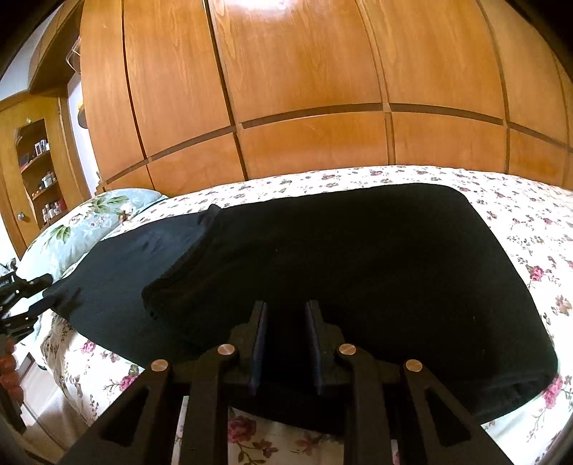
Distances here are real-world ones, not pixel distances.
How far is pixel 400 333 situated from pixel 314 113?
50.2cm

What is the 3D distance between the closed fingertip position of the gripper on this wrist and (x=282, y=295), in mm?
8

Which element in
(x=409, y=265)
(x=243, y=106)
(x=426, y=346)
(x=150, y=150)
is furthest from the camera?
(x=150, y=150)

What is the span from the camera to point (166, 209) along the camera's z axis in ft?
1.609

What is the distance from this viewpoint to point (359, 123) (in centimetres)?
42.8

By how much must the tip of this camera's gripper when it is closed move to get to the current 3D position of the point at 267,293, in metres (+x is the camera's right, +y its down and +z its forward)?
(-0.012, -0.008, 0.007)

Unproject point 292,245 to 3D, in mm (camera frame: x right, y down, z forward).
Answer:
(6, -2, 161)

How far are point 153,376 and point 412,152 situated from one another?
22.64 inches

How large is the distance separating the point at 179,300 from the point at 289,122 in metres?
0.481

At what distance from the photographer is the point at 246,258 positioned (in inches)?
6.35

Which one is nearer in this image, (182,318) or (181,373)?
(181,373)

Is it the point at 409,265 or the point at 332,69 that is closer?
the point at 409,265

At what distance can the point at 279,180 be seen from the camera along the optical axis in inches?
18.38

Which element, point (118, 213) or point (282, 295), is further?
point (118, 213)

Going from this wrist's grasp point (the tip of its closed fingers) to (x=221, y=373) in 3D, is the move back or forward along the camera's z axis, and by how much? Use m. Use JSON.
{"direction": "back", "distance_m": 0.066}

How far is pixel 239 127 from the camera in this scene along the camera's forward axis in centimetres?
50.8

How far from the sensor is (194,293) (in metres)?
0.146

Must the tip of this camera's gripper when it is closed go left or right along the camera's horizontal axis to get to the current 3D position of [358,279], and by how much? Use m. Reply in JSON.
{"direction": "right", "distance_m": 0.044}

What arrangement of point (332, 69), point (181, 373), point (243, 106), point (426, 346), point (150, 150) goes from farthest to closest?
point (150, 150), point (243, 106), point (332, 69), point (426, 346), point (181, 373)

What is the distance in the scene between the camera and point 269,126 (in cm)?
48.5

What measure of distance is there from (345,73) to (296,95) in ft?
0.431

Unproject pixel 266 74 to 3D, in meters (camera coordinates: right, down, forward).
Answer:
(-0.044, -0.421, 0.409)

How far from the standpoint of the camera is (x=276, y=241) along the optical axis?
0.167m

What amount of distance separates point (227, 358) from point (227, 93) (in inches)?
23.95

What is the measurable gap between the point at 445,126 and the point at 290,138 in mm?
391

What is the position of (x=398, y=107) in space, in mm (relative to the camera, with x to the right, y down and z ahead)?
(261, -323, 376)

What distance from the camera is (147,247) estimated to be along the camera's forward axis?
264 millimetres
